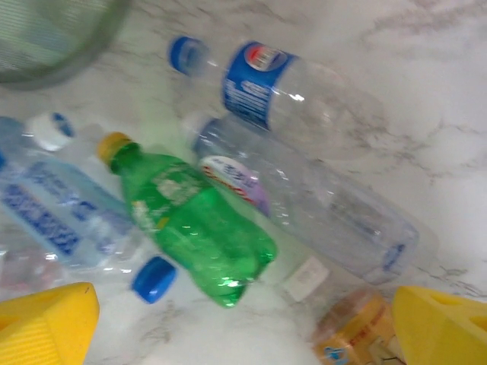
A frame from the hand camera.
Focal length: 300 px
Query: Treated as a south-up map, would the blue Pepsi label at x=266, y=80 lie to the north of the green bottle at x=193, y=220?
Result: no
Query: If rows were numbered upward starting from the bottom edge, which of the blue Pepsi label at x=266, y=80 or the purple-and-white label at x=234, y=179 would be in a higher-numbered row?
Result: the blue Pepsi label
